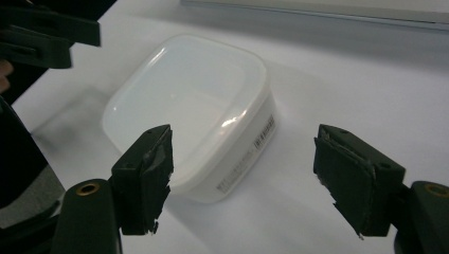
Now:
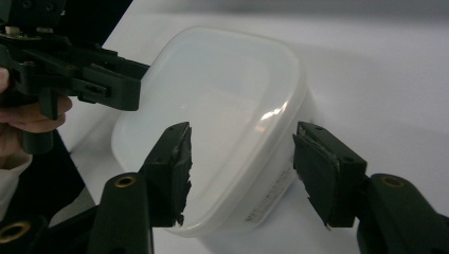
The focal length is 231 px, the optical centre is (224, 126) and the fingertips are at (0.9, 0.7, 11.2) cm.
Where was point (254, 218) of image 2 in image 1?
[223, 188]
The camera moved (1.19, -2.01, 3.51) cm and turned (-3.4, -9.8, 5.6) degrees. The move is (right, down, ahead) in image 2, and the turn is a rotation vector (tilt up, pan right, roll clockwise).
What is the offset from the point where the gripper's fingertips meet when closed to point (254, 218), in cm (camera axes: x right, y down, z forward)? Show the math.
In image 1: (223, 188)
Lens distortion: small
Corrected for the turn = (223, 188) rotated by (3.4, 9.8, -5.6) degrees = (268, 172)
Shift in y = 172 - 218 = -46 px
Pixels from centre = 172 - 126 = 46 px
Depth = (focal length * move down - pixels from centre * move ahead) / shift = (231 * (-2.01) - 46 * 3.51) / (-46) = (-464.31 - 161.46) / (-46) = -625.77 / (-46) = 13.6 cm
Right of the camera = (x - centre x) * depth / focal length = (254 - 224) * 13.6 / 231 = 1.8 cm
Down from the camera = (y - centre y) * depth / focal length = (218 - 126) * 13.6 / 231 = 5.4 cm
Offset = (right, down, depth) - fingertips = (1.8, 5.4, 13.6) - (0.9, 0.7, 11.2) = (0.9, 4.7, 2.4) cm
Would closing now pinch that exact spot? no
